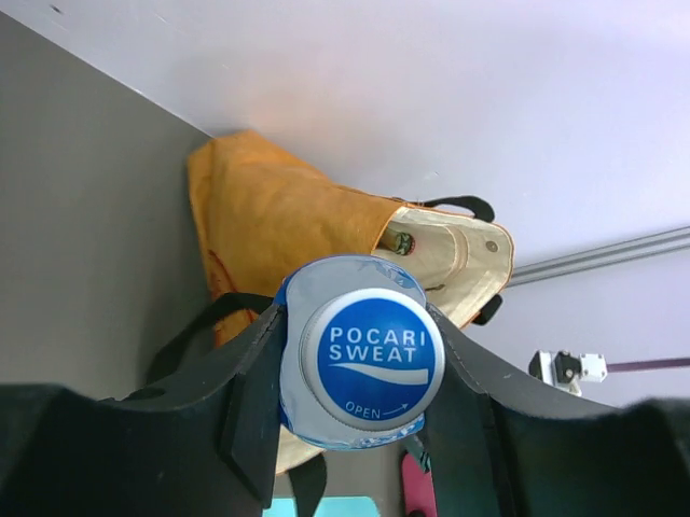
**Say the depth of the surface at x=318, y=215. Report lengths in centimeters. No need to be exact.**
about 30 cm

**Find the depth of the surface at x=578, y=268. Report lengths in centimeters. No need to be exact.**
about 83 cm

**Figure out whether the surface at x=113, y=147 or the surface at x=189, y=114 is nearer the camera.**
the surface at x=113, y=147

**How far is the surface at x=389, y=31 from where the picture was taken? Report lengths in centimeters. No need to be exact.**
about 38 cm

